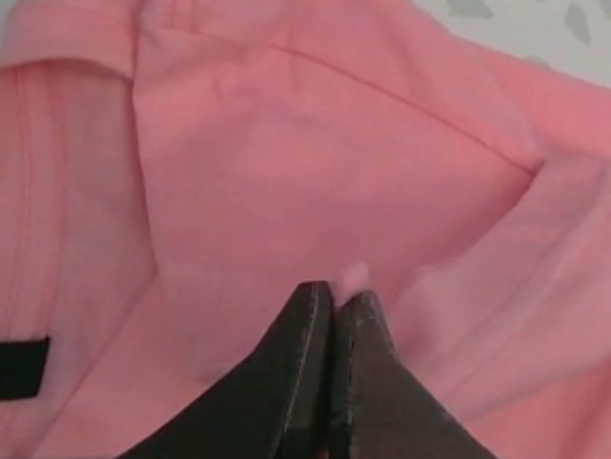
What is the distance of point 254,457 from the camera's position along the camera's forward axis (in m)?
0.078

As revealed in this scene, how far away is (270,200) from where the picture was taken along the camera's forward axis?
0.244 metres

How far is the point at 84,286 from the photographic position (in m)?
0.239

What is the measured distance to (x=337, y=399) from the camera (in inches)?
3.78

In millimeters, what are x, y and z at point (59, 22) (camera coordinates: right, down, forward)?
(-66, -56, 223)

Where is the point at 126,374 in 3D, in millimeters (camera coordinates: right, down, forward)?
(-50, 40, 238)

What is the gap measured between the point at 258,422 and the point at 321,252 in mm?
160

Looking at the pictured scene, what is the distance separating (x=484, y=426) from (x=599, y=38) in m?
0.145

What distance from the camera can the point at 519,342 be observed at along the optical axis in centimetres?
22.0

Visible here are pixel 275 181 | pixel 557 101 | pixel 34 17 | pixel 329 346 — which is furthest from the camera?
pixel 557 101

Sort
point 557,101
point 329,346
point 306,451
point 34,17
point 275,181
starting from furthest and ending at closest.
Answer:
point 557,101
point 275,181
point 34,17
point 329,346
point 306,451

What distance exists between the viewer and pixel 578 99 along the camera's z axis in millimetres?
280

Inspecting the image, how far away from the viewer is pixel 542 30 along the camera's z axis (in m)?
0.283

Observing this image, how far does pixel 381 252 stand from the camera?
25.2 centimetres

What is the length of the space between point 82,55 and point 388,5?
93 mm

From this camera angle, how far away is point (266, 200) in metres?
0.243

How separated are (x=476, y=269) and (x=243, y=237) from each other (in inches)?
2.69

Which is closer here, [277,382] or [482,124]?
[277,382]

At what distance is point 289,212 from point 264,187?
0.011 metres

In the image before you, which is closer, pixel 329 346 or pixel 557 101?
pixel 329 346

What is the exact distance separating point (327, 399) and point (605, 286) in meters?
0.155

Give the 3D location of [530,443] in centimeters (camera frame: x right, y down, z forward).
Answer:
(7.6, 7.2, 27.4)

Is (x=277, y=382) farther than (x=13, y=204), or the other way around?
(x=13, y=204)
